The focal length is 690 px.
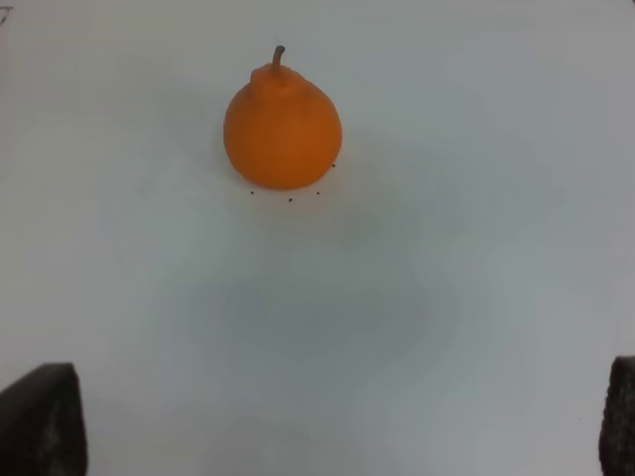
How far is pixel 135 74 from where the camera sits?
1.948ft

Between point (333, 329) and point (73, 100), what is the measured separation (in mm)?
303

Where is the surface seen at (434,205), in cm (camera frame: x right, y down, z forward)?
(8.4, -2.3, 49.9)

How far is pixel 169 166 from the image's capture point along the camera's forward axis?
522 mm

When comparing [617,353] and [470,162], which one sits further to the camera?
[470,162]

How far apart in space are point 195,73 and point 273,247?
0.208 metres

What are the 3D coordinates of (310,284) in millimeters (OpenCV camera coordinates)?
(-4, 30, 451)

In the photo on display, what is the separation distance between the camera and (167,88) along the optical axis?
58.3cm

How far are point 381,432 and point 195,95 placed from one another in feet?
1.075

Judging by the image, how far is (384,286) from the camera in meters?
0.450

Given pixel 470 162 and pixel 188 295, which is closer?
pixel 188 295

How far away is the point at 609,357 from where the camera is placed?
0.417m

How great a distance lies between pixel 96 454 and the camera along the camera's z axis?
1.233 ft

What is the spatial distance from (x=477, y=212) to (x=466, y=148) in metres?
0.068

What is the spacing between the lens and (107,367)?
411 mm

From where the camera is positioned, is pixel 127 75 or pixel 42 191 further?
pixel 127 75

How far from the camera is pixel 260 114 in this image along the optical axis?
46.3 centimetres

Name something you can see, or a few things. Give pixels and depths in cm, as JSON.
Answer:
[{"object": "orange", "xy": [284, 130], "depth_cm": 46.1}]
